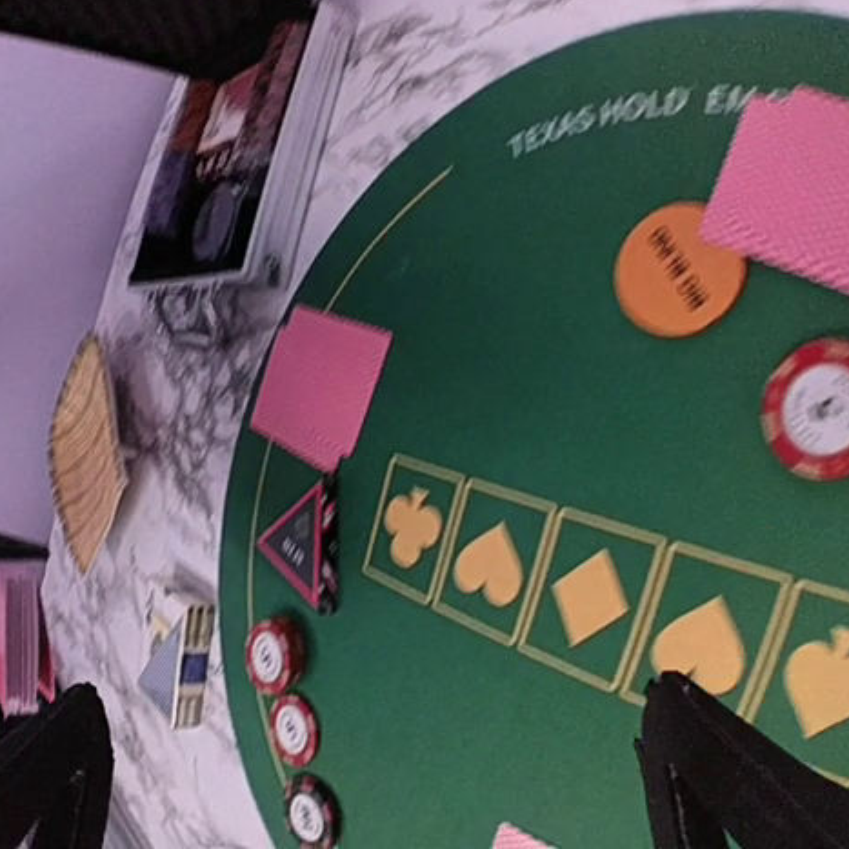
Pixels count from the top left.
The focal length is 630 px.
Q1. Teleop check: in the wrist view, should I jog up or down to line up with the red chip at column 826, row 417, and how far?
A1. up: 19 mm

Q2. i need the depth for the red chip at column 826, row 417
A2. 151 mm

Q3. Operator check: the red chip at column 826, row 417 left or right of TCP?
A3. right

